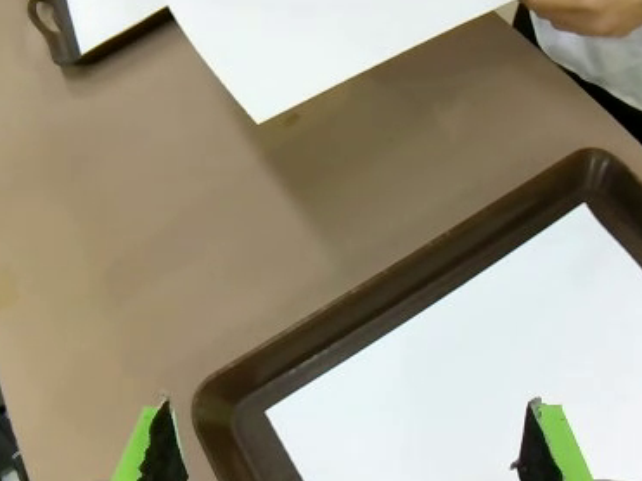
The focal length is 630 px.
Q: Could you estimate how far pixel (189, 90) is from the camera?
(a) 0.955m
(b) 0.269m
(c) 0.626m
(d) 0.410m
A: (c) 0.626m
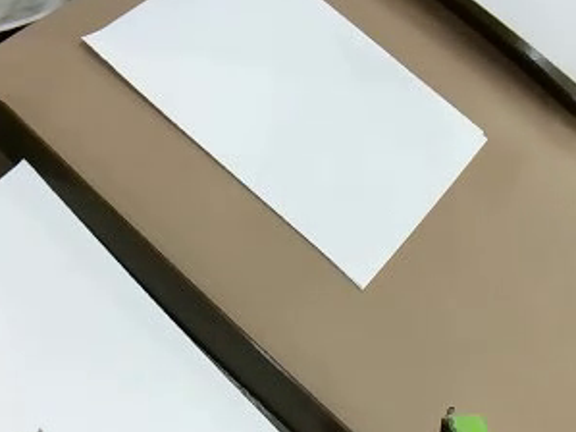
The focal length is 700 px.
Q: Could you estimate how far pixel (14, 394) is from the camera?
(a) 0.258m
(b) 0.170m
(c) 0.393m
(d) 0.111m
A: (c) 0.393m
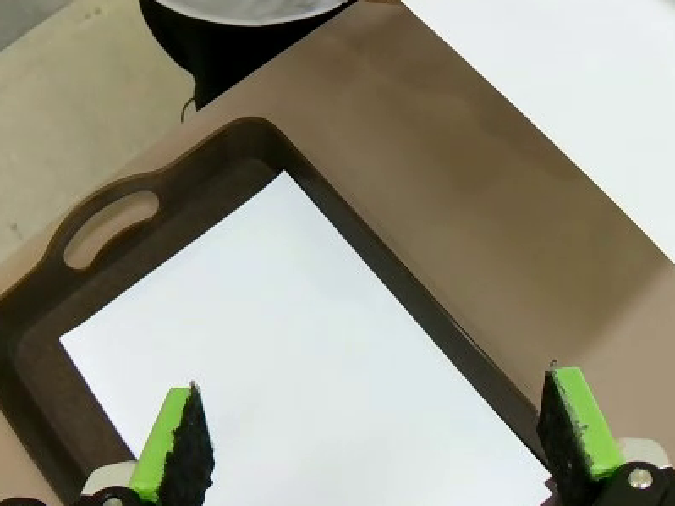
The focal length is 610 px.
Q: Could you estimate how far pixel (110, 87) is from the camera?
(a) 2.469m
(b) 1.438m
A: (b) 1.438m
